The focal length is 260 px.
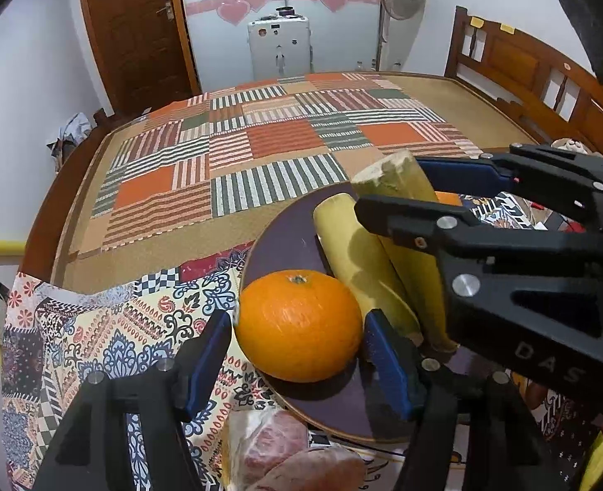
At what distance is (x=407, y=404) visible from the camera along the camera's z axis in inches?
2.40

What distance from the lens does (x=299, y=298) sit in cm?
10.6

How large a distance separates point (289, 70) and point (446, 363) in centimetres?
166.2

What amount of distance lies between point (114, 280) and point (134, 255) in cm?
6.9

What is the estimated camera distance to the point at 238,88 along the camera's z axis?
2.994 ft

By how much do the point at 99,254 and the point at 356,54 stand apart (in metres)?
2.13

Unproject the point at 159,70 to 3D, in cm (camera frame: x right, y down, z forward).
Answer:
(-128.4, -160.2, 165.4)

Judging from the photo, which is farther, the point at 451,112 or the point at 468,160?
the point at 451,112

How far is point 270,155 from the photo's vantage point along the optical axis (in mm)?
593

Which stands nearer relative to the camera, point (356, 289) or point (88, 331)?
point (356, 289)

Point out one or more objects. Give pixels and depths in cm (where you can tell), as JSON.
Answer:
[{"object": "patterned patchwork cloth", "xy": [103, 334], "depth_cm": 16.3}, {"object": "wooden headboard", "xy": [519, 59]}, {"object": "small green stem scar", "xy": [298, 280], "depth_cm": 11.5}]

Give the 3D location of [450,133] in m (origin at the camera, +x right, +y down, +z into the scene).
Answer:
(0.492, -0.371, 0.680)

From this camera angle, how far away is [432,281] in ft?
0.36

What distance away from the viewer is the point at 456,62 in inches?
40.43

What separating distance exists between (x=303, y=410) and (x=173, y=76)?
8.536 feet

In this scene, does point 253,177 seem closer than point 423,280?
No

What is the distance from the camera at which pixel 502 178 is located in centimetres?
8.7

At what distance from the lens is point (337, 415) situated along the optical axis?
11.3cm
